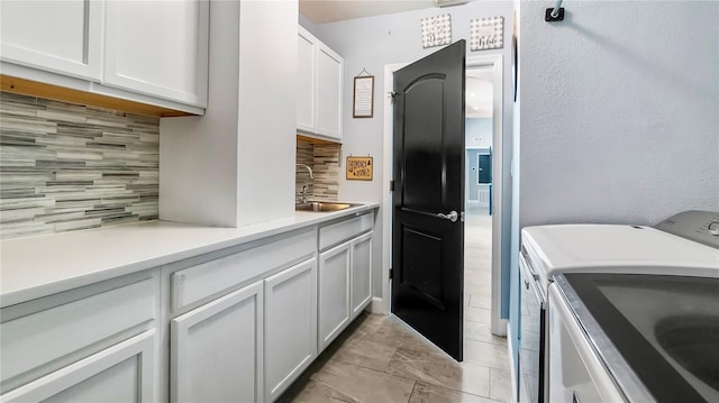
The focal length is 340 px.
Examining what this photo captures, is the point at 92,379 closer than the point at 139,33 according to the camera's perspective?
Yes

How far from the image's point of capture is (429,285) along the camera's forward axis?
7.88 ft

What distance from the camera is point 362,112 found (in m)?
2.96

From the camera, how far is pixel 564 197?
1500 millimetres

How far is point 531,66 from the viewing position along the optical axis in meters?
1.52

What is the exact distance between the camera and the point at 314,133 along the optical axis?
2.54 m

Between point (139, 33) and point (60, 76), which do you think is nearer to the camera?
point (60, 76)

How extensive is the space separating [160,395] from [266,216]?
87cm

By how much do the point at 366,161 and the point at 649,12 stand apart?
1971 millimetres

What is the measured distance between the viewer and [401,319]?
2715mm

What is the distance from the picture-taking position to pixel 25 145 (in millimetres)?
1179

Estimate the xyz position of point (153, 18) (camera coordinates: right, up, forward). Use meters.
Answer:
(-0.78, 0.70, 1.30)

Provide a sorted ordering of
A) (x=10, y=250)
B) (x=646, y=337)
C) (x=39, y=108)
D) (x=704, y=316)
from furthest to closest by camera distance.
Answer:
(x=39, y=108) → (x=10, y=250) → (x=704, y=316) → (x=646, y=337)

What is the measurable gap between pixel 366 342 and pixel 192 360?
146 cm

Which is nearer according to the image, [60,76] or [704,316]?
[704,316]

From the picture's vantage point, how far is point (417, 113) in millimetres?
2508

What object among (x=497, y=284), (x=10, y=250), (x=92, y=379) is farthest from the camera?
(x=497, y=284)

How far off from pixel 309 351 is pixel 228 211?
2.97 ft

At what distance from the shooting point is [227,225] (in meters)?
1.52

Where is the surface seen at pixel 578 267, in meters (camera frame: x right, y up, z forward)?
(0.53, -0.16, 0.83)

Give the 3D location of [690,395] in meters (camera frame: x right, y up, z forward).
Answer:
(0.33, -0.19, 0.34)

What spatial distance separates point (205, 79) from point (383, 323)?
6.95 ft

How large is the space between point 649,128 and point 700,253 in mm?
702
